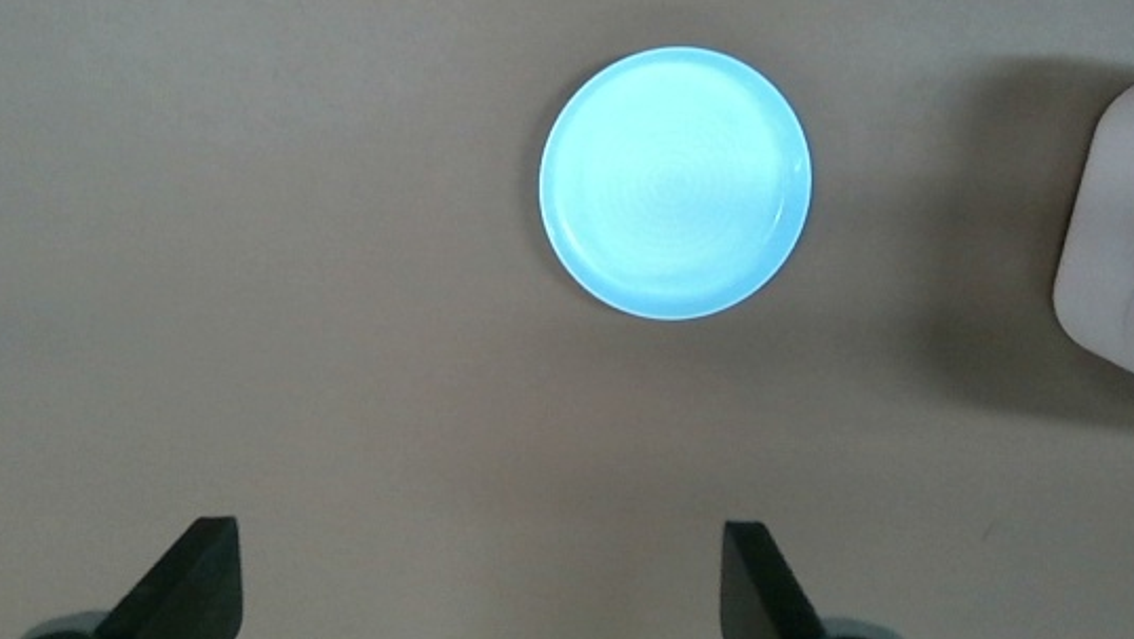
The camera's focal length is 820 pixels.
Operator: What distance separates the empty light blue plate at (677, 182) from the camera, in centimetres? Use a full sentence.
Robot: The camera is separated from the empty light blue plate at (677, 182) by 56.9 cm.
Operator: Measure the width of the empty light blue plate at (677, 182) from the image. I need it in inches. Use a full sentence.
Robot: The empty light blue plate at (677, 182) has a width of 7.4 in.
